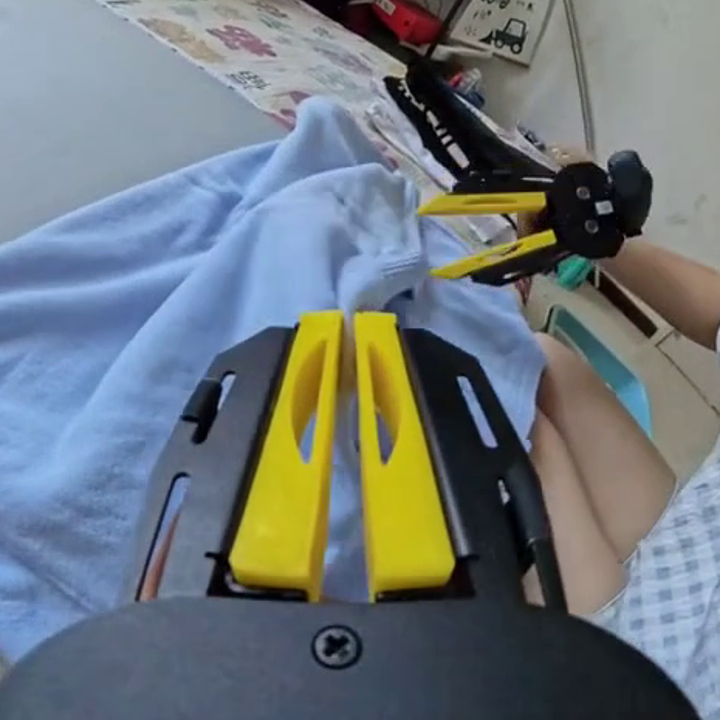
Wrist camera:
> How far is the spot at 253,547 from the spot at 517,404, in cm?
Just about 38.9 centimeters.
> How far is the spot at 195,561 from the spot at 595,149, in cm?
Just about 255.3 centimeters.
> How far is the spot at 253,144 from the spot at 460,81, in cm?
Just about 192.7 centimeters.
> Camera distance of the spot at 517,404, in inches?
Roughly 16.4 inches from the viewpoint.
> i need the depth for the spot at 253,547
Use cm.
6.8 centimeters.
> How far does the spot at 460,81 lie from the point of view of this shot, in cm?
Roughly 185.9 centimeters from the viewpoint.
